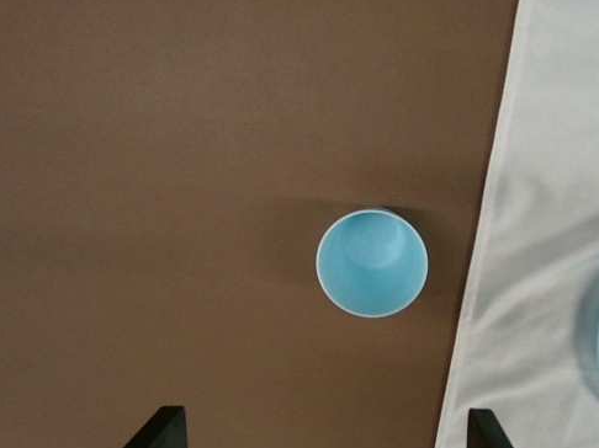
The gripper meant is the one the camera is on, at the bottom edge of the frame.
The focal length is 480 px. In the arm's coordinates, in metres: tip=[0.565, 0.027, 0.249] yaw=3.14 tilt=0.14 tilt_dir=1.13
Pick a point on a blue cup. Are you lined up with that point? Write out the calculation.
Blue cup: at (372, 261)
Where the gripper would land: (361, 265)
Gap right in the picture ~ 0.010 m
Gap up in the picture ~ 0.003 m
Picture right, in the arm's axes = (cos(yaw), sin(yaw)) = (cos(3.14), sin(3.14)) = (-1.000, 0.002)
Picture up, in the arm's axes = (-sin(yaw), cos(yaw)) = (-0.002, -1.000)
Move = gap right * picture right + gap up * picture up = 0.010 * (-1.000, 0.002) + 0.003 * (-0.002, -1.000) = (-0.010, -0.003) m
Goal = tip + move = (0.565, 0.027) + (-0.010, -0.003) = (0.555, 0.024) m
Length of the move = sqrt((-0.010)**2 + (-0.003)**2) = 0.010 m
Lined up (within 0.02 m)? 0.010 < 0.02, so yes
